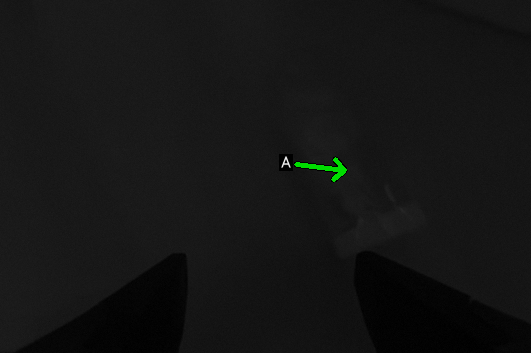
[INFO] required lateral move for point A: right
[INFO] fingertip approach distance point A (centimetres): 3
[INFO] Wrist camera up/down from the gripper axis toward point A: up
